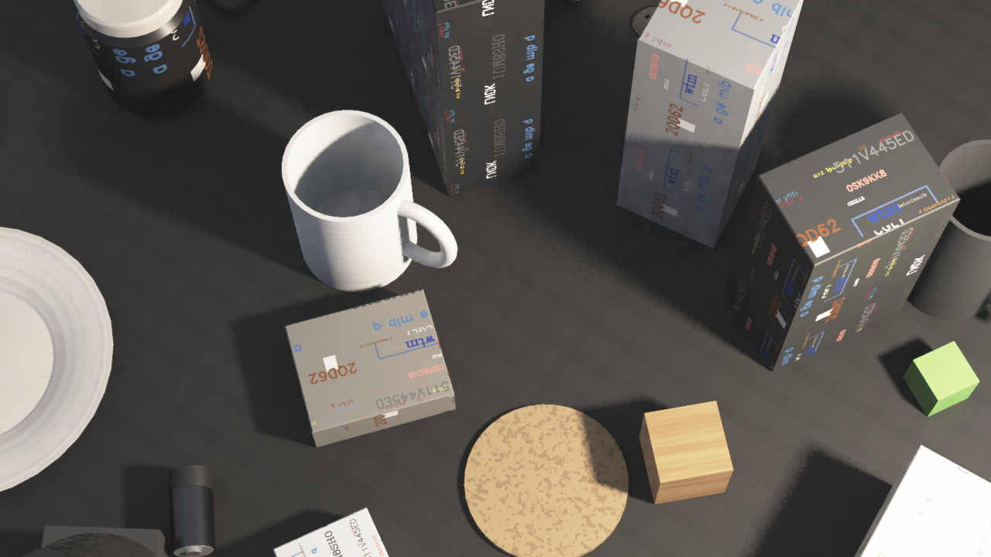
Prompt: How far does the mug seen at (354, 183) lie from the point of view of this shot? Measure in mm. Answer in a sentence.
Response: It's about 1093 millimetres away.

Prompt: Is the gap between the camera and the box seen at (837, 240) smaller than 2000 millimetres? True or false?
Response: true

Prompt: What distance is pixel (595, 393) from the camera at? Measure in mm. Answer in a sentence.
Response: It's about 1044 millimetres away.

Prompt: From where this photo was taken, how far away is pixel (466, 153)? Measure in mm. Answer in a sentence.
Response: It's roughly 1056 millimetres from the lens.

Prompt: Pixel (595, 393) from the box seen at (837, 240), distance? Measure in mm. Tell me briefly.
Response: ~204 millimetres

Prompt: What is the distance between the camera and pixel (175, 355)? Measure in mm. Tell me briefly.
Response: Roughly 1056 millimetres from the viewpoint.

Prompt: Please tell me the depth of pixel (862, 124) as seen from the camera. Measure in mm. Answer in a sentence.
Response: I'd say 1122 millimetres.

